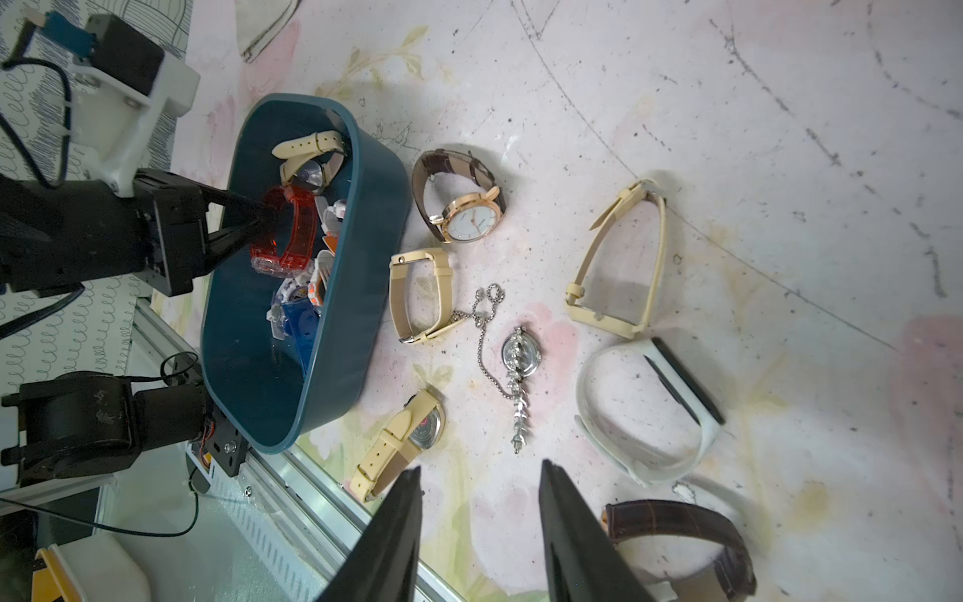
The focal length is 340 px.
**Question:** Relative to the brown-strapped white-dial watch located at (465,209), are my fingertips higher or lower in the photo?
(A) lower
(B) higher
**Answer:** (A) lower

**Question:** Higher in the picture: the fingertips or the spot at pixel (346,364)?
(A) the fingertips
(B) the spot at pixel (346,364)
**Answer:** (B) the spot at pixel (346,364)

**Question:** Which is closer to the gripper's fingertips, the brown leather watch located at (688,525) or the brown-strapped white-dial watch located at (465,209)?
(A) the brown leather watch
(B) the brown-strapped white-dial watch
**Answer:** (A) the brown leather watch

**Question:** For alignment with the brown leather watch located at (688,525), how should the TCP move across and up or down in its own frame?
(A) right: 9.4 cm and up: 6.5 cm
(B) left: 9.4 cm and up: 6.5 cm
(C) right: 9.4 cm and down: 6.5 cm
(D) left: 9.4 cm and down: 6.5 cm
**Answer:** (C) right: 9.4 cm and down: 6.5 cm

